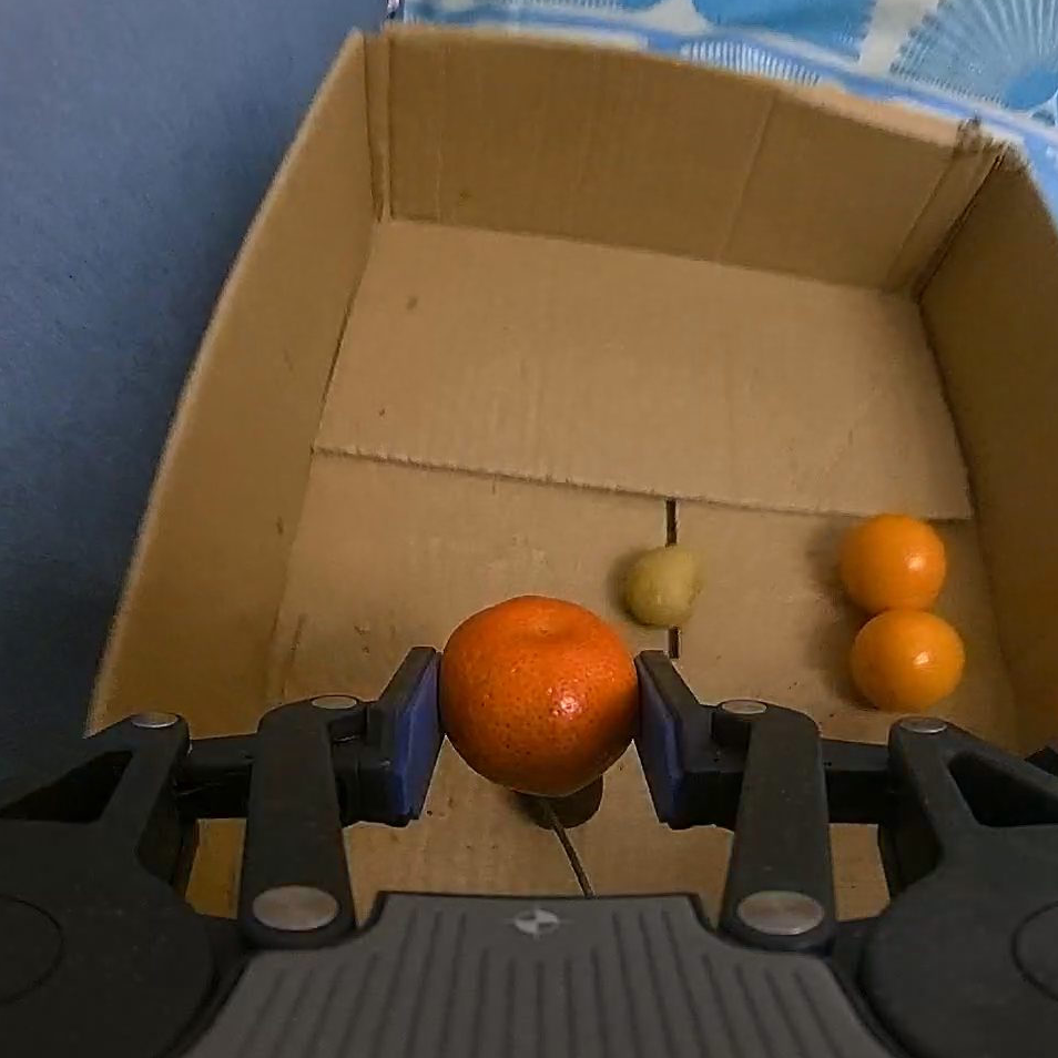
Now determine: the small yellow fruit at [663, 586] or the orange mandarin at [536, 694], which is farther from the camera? the small yellow fruit
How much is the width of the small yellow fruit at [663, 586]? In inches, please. 1.1 in
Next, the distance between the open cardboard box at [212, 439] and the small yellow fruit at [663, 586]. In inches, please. 5.9 in
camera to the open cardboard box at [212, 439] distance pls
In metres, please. 0.199 m
